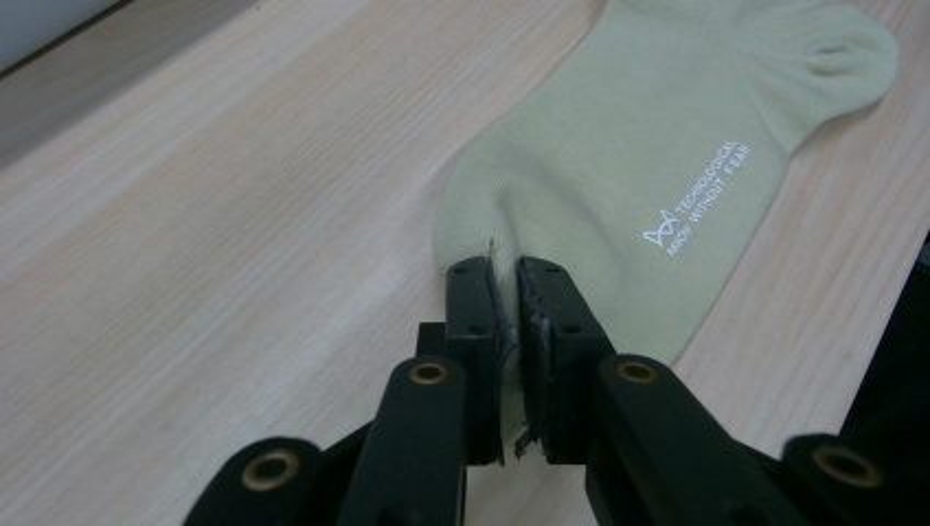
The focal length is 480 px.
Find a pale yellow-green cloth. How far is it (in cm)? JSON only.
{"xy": [617, 180], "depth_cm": 13.6}
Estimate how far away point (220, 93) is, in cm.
15.3
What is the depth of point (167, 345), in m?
0.119
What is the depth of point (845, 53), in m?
0.169
